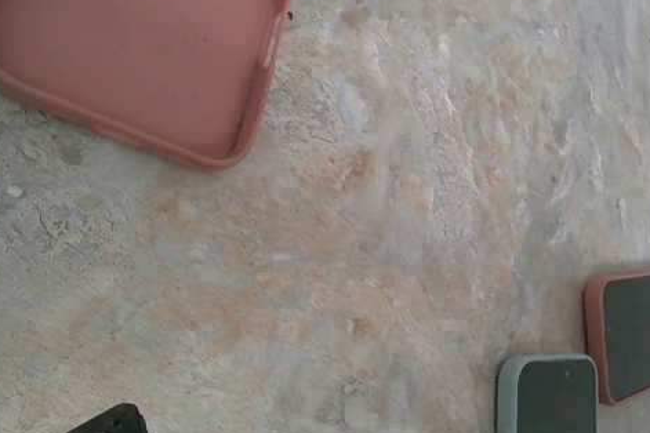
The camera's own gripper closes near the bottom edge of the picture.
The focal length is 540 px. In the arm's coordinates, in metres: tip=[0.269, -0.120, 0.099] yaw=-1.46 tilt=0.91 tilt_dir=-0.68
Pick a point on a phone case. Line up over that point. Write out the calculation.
Phone case: pixel (129, 25)
Spot straight below the gripper: (197, 380)
Gap right in the image ~ -0.026 m
Gap up in the image ~ 0.102 m
Image right, in the arm's axes = (cos(yaw), sin(yaw)) = (cos(-1.46), sin(-1.46)) = (0.111, -0.994)
Image up, in the arm's axes = (-sin(yaw), cos(yaw)) = (0.994, 0.111)
Move = gap right * image right + gap up * image up = -0.026 * (0.111, -0.994) + 0.102 * (0.994, 0.111) = (0.099, 0.037) m
New position = tip + move = (0.269, -0.120) + (0.099, 0.037) = (0.368, -0.083) m
Distance to move = sqrt(0.099**2 + 0.037**2) = 0.106 m
Lined up to begin with (within 0.02 m)? 0.106 >= 0.02, so no
